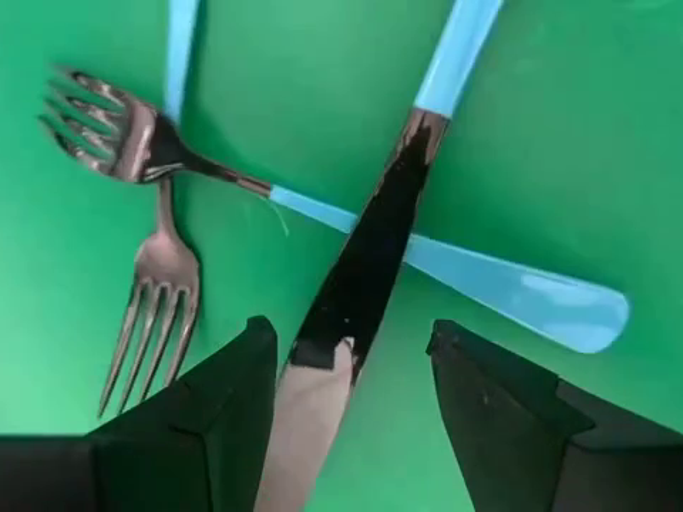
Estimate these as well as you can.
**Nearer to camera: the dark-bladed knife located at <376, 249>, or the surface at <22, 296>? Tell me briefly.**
The dark-bladed knife located at <376, 249>.

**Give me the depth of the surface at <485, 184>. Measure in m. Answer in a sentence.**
I'd estimate 0.117 m.

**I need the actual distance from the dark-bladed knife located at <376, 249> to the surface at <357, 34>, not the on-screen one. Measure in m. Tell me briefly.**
approx 0.053 m

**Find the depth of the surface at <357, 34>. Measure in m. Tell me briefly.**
Approximately 0.114 m.

